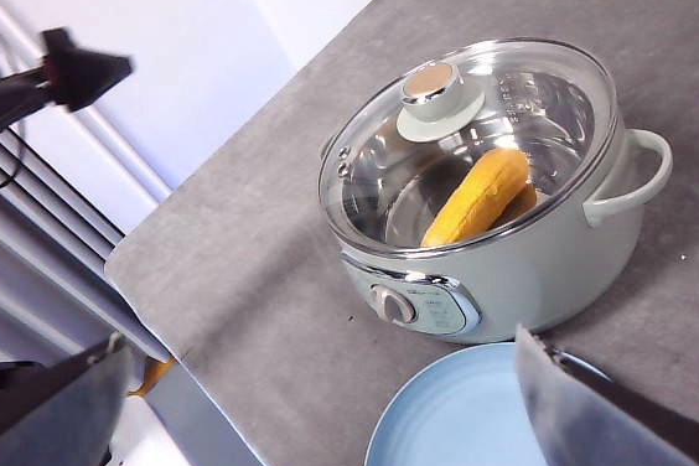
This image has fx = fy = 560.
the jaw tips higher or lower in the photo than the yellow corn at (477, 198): lower
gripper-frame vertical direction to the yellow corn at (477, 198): down
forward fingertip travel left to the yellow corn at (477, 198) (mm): 335
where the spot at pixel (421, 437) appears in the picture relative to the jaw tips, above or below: below
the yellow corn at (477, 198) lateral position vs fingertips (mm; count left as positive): -127
